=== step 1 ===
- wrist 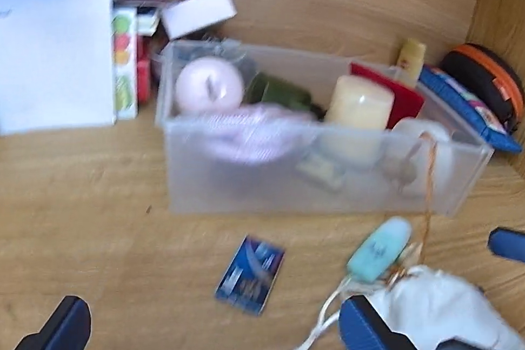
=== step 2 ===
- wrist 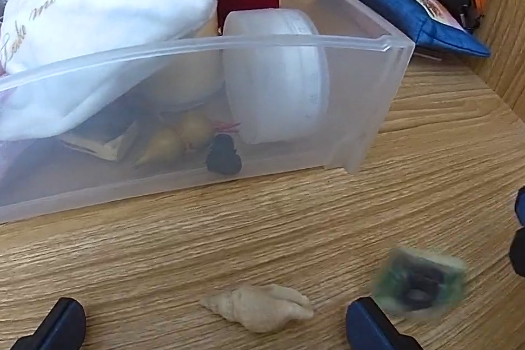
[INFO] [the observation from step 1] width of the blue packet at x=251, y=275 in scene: 1.1 inches.
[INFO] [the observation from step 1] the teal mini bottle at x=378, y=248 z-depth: 7.8 inches.
